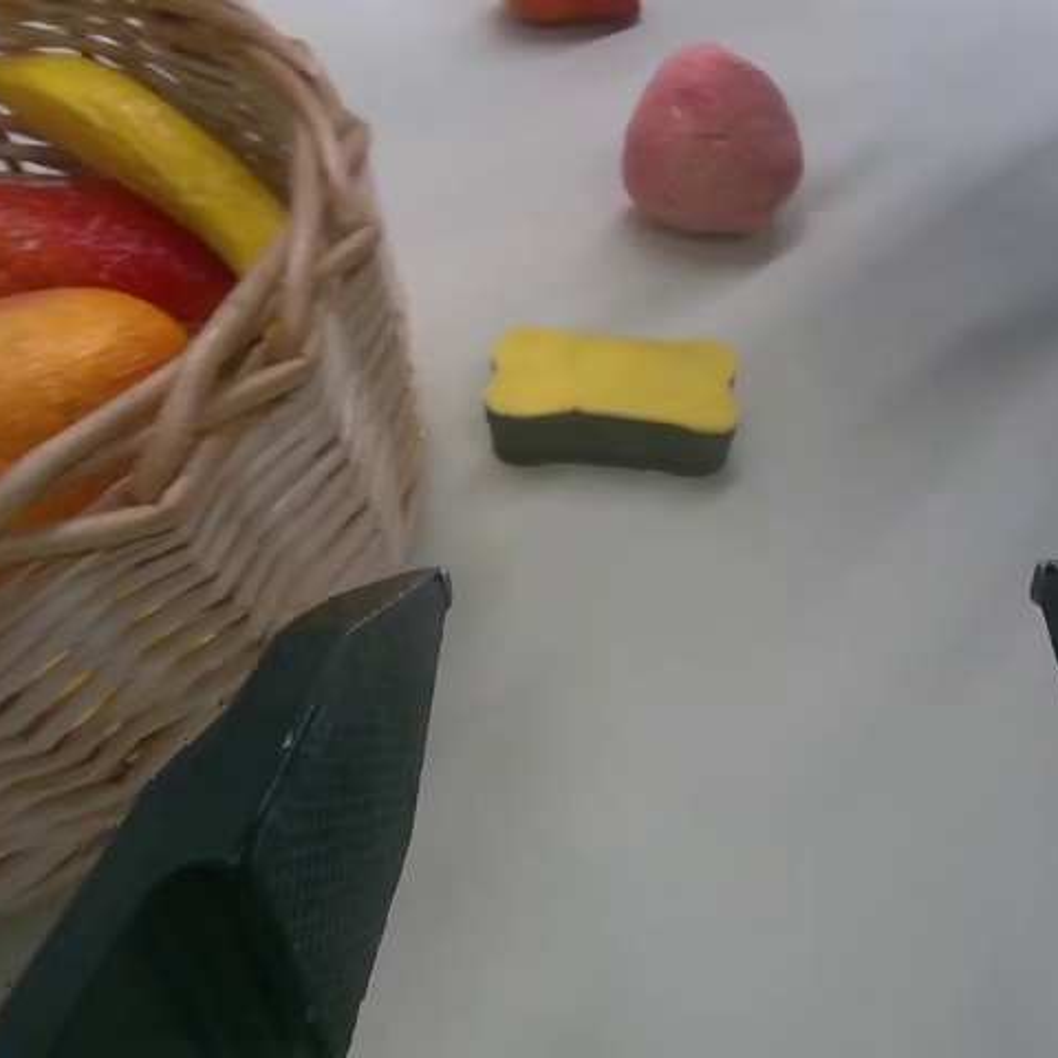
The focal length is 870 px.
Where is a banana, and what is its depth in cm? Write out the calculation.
Location: (135, 137)
Endpoints: (112, 178), (165, 103)
Span in pixels = √((165 - 112)² + (178 - 103)²) = 92 px
True span ≈ 2.3 cm
Depth = focal length × true span / span in pixels = 870 × 2.3 / 92 = 21.7 cm
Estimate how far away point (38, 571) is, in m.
0.116
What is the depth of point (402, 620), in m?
0.086
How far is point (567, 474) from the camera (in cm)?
25.3
